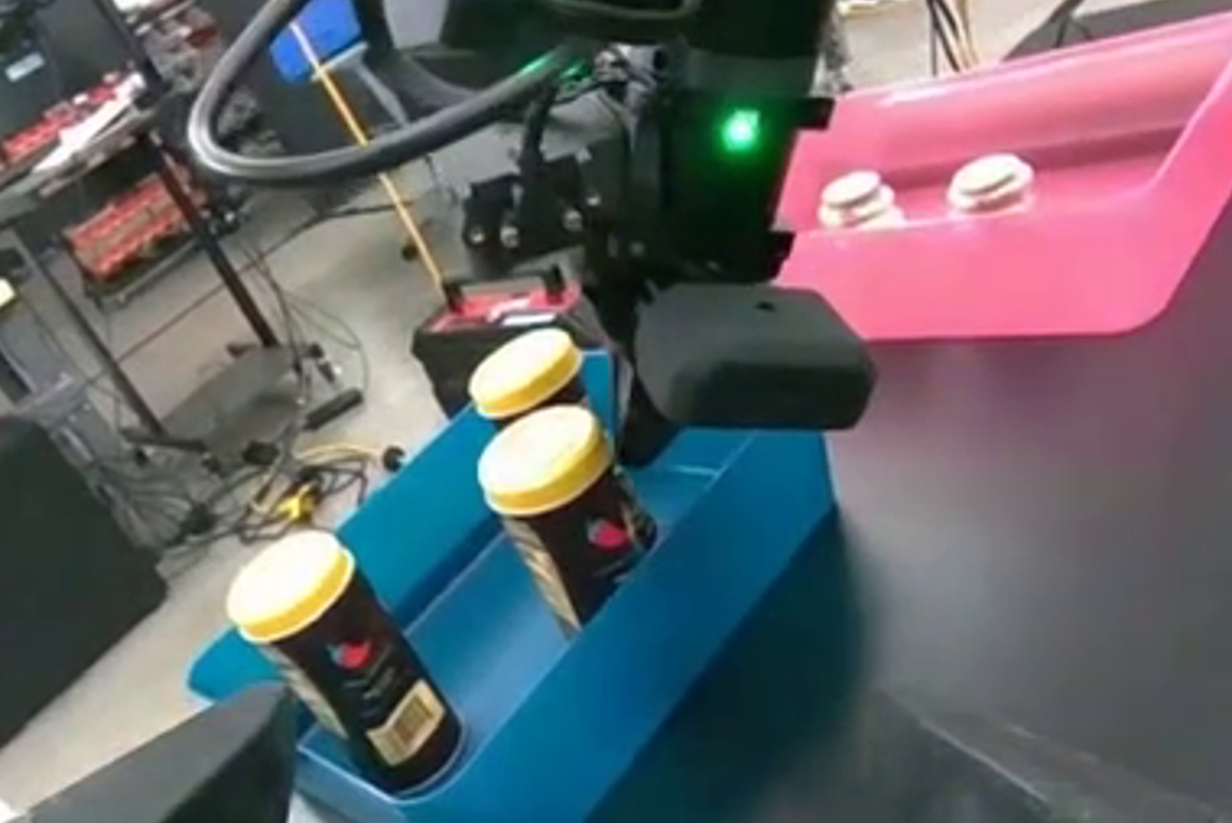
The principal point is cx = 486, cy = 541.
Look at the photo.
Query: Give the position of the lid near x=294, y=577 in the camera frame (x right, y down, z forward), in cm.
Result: -7.3, 1.4, 39.7
